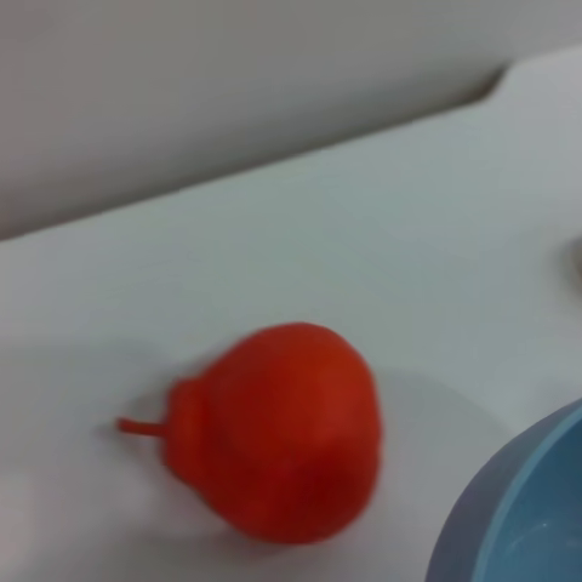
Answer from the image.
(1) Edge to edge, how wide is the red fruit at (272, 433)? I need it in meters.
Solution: 0.079 meters
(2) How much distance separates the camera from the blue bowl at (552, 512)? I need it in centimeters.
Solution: 22.9 centimeters
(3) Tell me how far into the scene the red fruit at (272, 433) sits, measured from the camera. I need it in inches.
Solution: 10.3 inches
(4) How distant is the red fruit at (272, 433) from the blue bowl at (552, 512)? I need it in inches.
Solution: 3.6 inches
